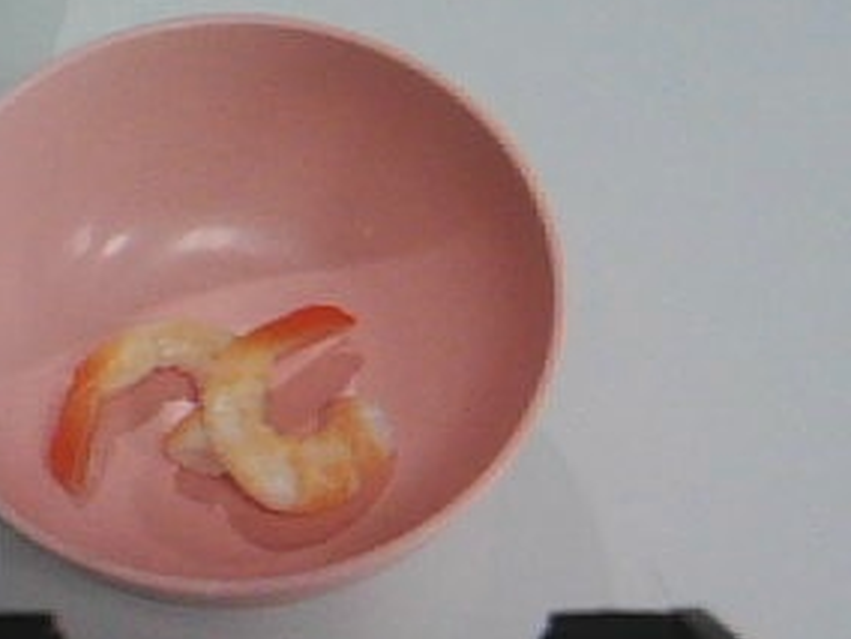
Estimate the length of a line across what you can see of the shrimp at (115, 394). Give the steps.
True size ≈ 4.6 cm
Edge pixels: (48, 459), (193, 321)
Apparent size = √((193 − 48)² + (459 − 321)²) = 200 px
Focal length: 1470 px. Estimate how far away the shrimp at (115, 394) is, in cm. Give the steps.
Distance from the camera = focal length × true size ÷ apparent size = 1470 × 4.6 ÷ 200 = 33.8 cm
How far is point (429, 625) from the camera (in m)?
0.320
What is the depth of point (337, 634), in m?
0.319
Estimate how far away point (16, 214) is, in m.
0.323
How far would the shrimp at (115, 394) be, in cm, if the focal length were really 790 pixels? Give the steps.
Distance from the camera = focal length × true size ÷ apparent size = 790 × 4.6 ÷ 200 = 18.2 cm
